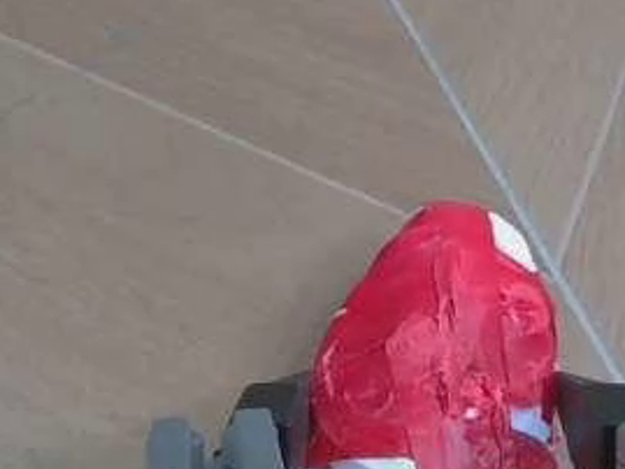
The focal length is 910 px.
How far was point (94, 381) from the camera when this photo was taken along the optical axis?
0.23 meters

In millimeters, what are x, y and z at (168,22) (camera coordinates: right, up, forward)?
(-49, 72, 310)

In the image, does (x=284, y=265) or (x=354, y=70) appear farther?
(x=354, y=70)

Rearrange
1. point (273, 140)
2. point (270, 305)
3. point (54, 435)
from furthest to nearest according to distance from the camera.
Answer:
point (273, 140)
point (270, 305)
point (54, 435)

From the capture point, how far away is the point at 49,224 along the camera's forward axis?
0.26 metres

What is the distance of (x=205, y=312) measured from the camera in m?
0.25

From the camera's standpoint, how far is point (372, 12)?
1.070 ft

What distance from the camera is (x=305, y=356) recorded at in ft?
0.80

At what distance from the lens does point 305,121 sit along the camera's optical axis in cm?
29.2

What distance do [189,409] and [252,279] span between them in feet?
0.14

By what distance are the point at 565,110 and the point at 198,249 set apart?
0.457 feet

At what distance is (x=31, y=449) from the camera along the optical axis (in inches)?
8.69

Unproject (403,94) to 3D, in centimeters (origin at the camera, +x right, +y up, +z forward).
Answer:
(3.1, 4.8, 30.4)

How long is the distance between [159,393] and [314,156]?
9.1cm

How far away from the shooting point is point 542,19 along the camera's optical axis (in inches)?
13.29

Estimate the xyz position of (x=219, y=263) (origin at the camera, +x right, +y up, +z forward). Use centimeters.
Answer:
(-2.6, -0.8, 25.7)

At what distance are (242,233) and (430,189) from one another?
6.1 centimetres

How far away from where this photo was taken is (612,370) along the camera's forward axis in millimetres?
251

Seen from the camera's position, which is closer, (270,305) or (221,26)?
(270,305)

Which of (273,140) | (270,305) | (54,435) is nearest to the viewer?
(54,435)

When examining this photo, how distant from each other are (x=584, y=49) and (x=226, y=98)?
0.450 ft
